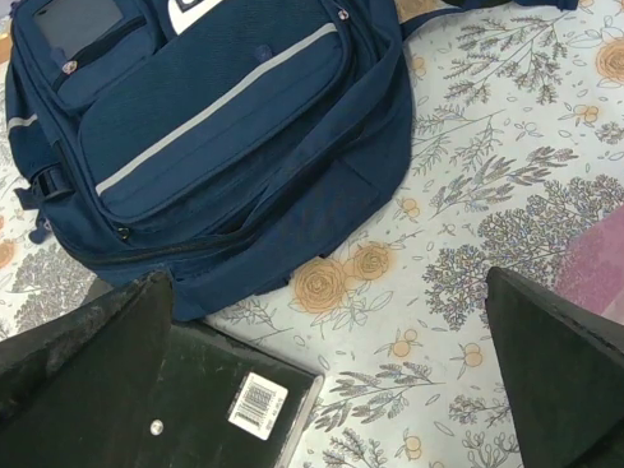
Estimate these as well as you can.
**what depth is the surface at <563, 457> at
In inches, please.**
Somewhere near 4 inches.

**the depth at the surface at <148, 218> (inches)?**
16 inches or so.

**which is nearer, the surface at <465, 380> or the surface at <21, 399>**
The nearer one is the surface at <21, 399>.

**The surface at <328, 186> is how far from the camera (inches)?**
Its depth is about 15 inches.

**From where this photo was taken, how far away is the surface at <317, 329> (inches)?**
I'd estimate 16 inches.

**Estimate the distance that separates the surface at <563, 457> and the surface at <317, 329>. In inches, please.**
My estimate is 12 inches.

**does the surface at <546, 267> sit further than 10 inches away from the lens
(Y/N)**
Y

